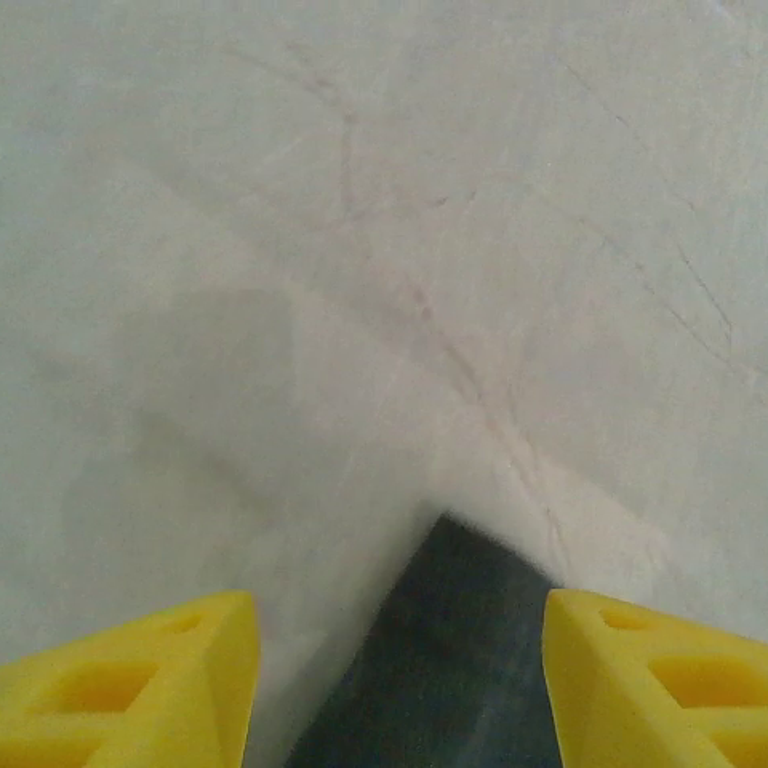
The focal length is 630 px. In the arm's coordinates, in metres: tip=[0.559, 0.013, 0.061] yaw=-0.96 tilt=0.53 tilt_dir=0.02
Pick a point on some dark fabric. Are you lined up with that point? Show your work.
Dark fabric: at (442, 687)
Spot straight below the gripper: (348, 562)
Gap right in the picture ≈ 0.016 m
Gap up in the picture ≈ -0.022 m
Picture right, in the arm's axes = (cos(yaw), sin(yaw)) = (cos(-0.96), sin(-0.96)) = (0.574, -0.819)
Picture up, in the arm's axes = (-sin(yaw), cos(yaw)) = (0.819, 0.574)
Move = gap right · picture right + gap up · picture up = 0.016 · (0.574, -0.819) + (-0.022) · (0.819, 0.574) = (-0.009, -0.026) m
New position = tip + move = (0.559, 0.013) + (-0.009, -0.026) = (0.550, -0.013) m
Distance to move = √((-0.009)² + (-0.026)²) = 0.028 m
Lined up (within 0.02 m)? 0.028 ≥ 0.02, so no
